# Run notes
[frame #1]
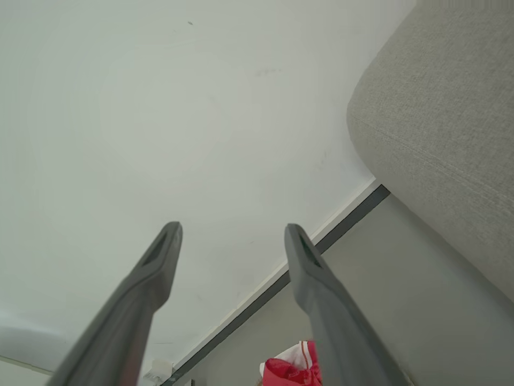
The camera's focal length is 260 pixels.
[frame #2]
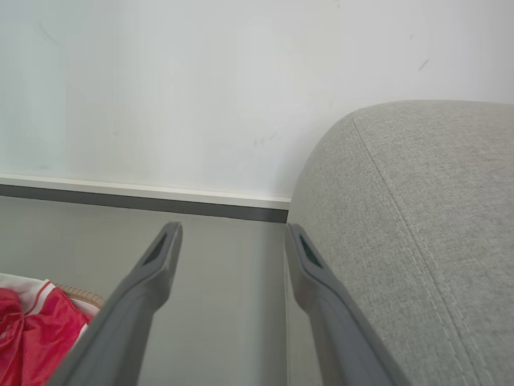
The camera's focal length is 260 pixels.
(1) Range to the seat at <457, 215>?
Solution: In this image, the depth of the seat at <457, 215> is roughly 6.2 inches.
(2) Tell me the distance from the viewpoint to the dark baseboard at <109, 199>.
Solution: Seen from the camera, the dark baseboard at <109, 199> lies at a depth of 23.4 inches.
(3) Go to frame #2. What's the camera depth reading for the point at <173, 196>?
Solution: Measured from the camera, the point at <173, 196> is 22.4 inches away.
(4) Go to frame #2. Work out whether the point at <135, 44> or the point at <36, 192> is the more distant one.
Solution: When the point at <135, 44> and the point at <36, 192> are compared by camera distance, the farther is the point at <36, 192>.
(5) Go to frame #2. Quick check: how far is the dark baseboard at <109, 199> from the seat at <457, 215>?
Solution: The distance of the dark baseboard at <109, 199> from the seat at <457, 215> is about 25.3 inches.
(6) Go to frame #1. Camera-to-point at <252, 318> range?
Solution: The image puts the point at <252, 318> at a depth of 33.8 inches.
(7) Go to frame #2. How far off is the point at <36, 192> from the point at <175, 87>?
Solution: The vector from the point at <175, 87> to the point at <36, 192> has a length of 18.2 inches.
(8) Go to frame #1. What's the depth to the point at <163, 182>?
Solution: The estimated depth of the point at <163, 182> from the camera is 24.0 inches.
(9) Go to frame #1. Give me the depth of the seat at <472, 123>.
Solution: Measured from the camera, the seat at <472, 123> is 8.8 inches away.
